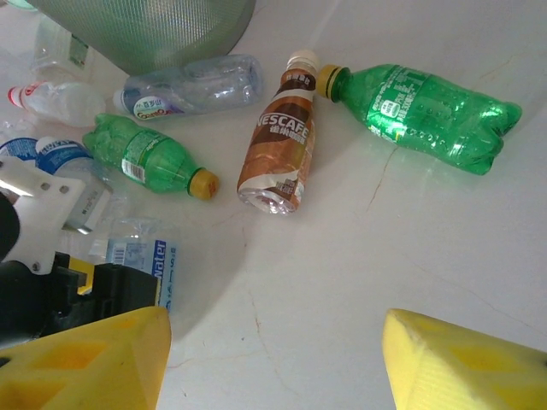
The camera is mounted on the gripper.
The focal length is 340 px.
Q: between the yellow cap and the green bottle at pixel (x=427, y=107) which is further from camera
A: the yellow cap
Q: Between the green bottle at pixel (x=427, y=107) and the yellow cap at pixel (x=202, y=184), what's the distance?
A: approx. 0.210 meters
Q: Not the length, the width: how wide is the yellow cap?
A: approx. 0.029 meters
Q: Estimate the distance from the camera to the brown Nescafe bottle at pixel (x=280, y=145).
A: approx. 0.284 meters
